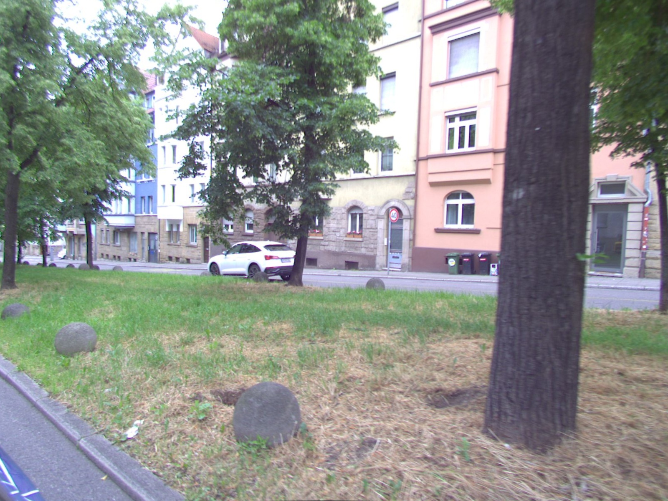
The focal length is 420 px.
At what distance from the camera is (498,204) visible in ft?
57.2

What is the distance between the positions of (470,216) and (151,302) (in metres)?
14.9

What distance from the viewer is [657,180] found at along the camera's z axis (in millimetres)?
13994

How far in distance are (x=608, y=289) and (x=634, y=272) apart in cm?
296

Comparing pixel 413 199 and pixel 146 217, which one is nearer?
pixel 413 199

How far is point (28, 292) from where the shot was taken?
433 inches

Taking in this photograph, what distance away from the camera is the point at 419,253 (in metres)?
19.8

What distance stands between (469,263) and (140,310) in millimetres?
13945

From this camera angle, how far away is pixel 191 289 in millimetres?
10506

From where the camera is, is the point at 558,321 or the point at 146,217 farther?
the point at 146,217

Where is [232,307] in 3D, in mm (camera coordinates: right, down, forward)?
(-1736, 952, 7074)

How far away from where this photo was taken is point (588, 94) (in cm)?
221

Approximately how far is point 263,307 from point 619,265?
1379cm

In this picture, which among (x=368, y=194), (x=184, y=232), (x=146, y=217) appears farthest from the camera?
(x=146, y=217)

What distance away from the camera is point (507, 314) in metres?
6.07

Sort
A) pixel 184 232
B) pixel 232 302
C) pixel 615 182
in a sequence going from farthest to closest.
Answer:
1. pixel 184 232
2. pixel 615 182
3. pixel 232 302

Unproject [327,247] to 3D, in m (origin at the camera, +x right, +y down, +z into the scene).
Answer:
(-0.38, -0.15, 23.72)

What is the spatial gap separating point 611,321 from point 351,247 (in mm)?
17388

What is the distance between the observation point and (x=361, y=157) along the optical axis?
10379mm

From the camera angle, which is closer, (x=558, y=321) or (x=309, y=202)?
(x=558, y=321)

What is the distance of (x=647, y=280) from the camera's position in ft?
43.6

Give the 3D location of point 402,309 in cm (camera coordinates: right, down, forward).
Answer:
(109, 90, 664)

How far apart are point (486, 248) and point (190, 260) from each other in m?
24.3
